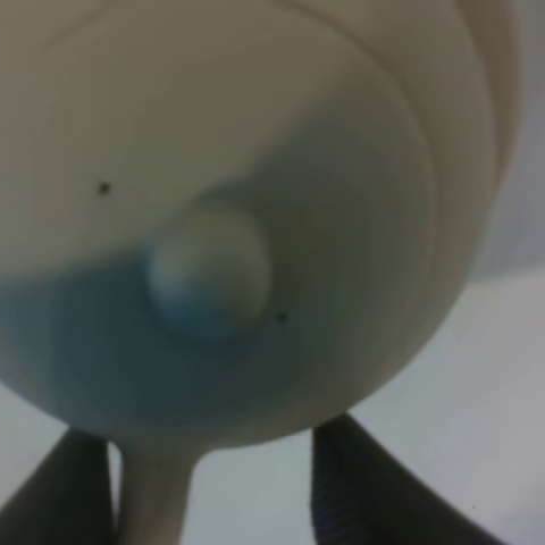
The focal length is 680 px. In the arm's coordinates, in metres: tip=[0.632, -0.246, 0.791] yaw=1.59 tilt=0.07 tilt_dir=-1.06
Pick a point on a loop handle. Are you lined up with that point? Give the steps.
Loop handle: at (153, 500)
Where the gripper would land: (210, 317)
Gap right in the image ~ -0.008 m
Gap up in the image ~ 0.002 m
Image right, in the arm's axes = (cos(yaw), sin(yaw)) = (cos(1.59), sin(1.59)) = (-0.019, 1.000)
Image up, in the arm's axes = (-sin(yaw), cos(yaw)) = (-1.000, -0.019)
Move = gap right * image right + gap up * image up = -0.008 * (-0.019, 1.000) + 0.002 * (-1.000, -0.019) = (-0.002, -0.008) m
New position = tip + move = (0.632, -0.246) + (-0.002, -0.008) = (0.630, -0.254) m
Length of the move = sqrt((-0.002)**2 + (-0.008)**2) = 0.008 m
Lined up (within 0.02 m)? 0.008 < 0.02, so yes
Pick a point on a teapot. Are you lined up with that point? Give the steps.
Teapot: at (182, 227)
Where the gripper would land: (210, 317)
Gap right in the image ~ -0.003 m
Gap up in the image ~ 0.049 m
Image right, in the arm's axes = (cos(yaw), sin(yaw)) = (cos(1.59), sin(1.59)) = (-0.019, 1.000)
Image up, in the arm's axes = (-sin(yaw), cos(yaw)) = (-1.000, -0.019)
Move = gap right * image right + gap up * image up = -0.003 * (-0.019, 1.000) + 0.049 * (-1.000, -0.019) = (-0.049, -0.004) m
New position = tip + move = (0.632, -0.246) + (-0.049, -0.004) = (0.583, -0.250) m
Length of the move = sqrt((-0.049)**2 + (-0.004)**2) = 0.049 m
Lined up (within 0.02 m)? 0.049 >= 0.02, so no
